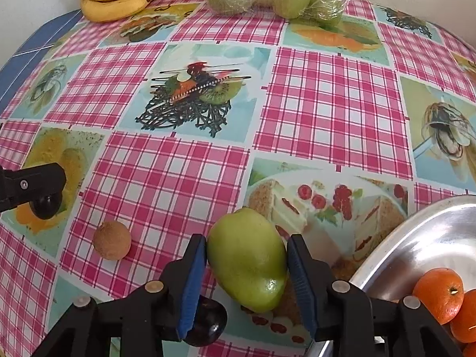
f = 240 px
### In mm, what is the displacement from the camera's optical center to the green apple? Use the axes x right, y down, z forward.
3, 41, 106

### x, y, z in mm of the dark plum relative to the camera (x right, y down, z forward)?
-19, 72, 105

